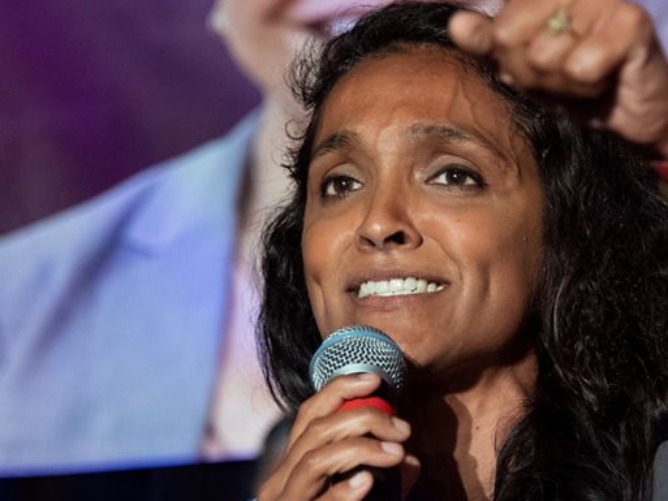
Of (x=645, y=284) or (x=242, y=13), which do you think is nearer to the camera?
(x=645, y=284)

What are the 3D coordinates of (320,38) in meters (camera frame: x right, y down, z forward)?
(-0.03, -0.45, 3.70)

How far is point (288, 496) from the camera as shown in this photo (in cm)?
163

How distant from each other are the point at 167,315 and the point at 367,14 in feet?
4.92

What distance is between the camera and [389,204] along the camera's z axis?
79.2 inches

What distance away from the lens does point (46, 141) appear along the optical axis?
4.03 m

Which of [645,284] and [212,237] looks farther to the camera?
[212,237]

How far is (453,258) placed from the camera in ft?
6.58

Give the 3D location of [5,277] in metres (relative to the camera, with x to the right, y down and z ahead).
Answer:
(-0.74, 0.06, 4.00)

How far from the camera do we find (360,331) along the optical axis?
184 centimetres

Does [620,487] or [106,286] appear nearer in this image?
[620,487]

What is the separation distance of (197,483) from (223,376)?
0.98 ft

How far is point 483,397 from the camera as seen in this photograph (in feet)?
6.96

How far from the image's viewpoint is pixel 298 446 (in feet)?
5.34

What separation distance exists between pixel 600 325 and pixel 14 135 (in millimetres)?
2272

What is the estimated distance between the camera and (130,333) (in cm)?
385

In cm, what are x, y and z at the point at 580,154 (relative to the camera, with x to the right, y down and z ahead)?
(31, -12, 219)

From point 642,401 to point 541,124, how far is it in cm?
38

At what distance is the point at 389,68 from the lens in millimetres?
2233

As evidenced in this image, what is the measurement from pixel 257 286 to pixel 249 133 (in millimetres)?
727

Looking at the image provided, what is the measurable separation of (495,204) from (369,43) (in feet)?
1.35
